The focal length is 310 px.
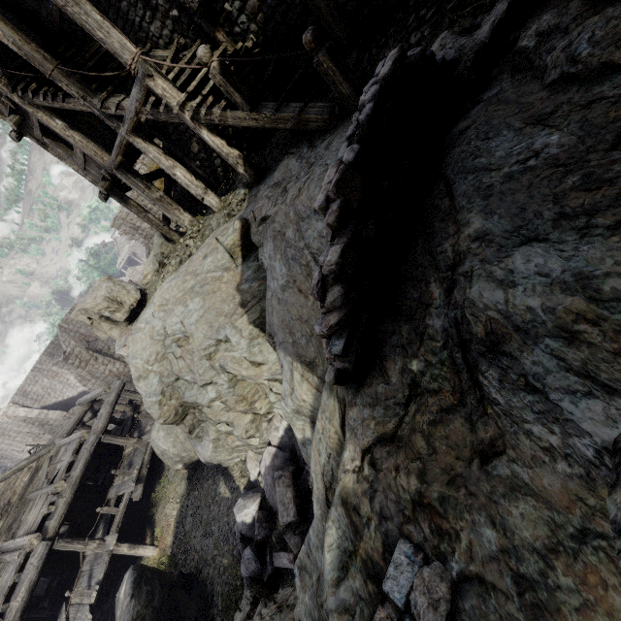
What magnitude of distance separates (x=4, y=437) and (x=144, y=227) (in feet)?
81.4

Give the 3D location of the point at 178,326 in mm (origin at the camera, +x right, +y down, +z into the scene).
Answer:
(-3852, 466, 9031)

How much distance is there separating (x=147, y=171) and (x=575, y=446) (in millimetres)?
27035

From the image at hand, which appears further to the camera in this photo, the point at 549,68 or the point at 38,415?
the point at 38,415

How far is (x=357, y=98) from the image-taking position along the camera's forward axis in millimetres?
5191

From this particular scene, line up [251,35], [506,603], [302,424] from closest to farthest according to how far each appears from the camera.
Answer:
[506,603] → [302,424] → [251,35]

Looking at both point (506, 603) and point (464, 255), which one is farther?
point (464, 255)

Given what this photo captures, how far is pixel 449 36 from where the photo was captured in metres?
3.65

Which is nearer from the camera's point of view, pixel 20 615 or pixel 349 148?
pixel 349 148

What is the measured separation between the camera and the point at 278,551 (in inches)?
292

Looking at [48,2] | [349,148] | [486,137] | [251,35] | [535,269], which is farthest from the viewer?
[48,2]

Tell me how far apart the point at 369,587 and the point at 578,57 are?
353cm

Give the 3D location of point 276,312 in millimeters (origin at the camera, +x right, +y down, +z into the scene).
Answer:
(-611, 43, 5508)

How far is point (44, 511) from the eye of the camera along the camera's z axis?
1245cm

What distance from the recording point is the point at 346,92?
5160 mm

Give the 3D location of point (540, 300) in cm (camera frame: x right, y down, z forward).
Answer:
(117, -5, 158)

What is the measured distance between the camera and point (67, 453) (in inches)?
565

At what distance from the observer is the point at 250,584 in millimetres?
7984

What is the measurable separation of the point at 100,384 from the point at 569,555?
27.4 m

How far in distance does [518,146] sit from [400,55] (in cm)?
136

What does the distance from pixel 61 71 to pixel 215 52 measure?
12.1ft

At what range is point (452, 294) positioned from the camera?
200 centimetres

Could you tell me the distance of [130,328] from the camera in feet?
41.0
